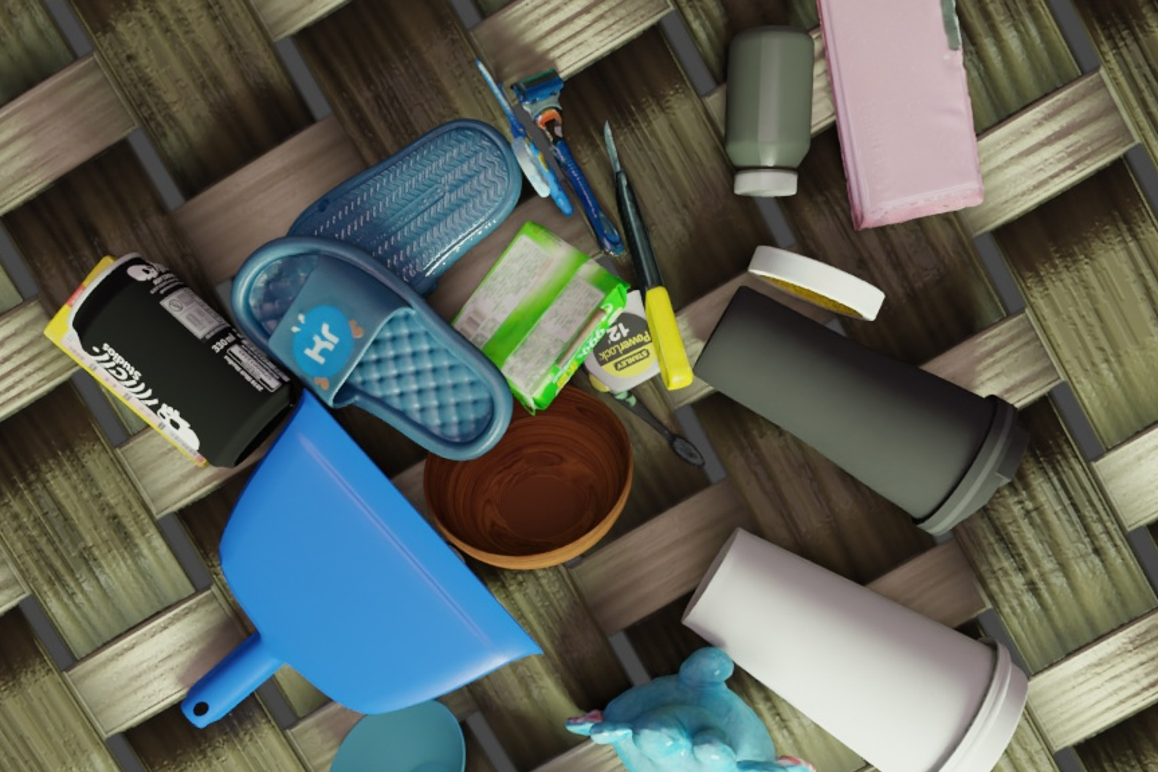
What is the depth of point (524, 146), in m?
0.839
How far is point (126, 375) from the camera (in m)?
0.892
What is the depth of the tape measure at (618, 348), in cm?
89.4
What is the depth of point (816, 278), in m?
0.847
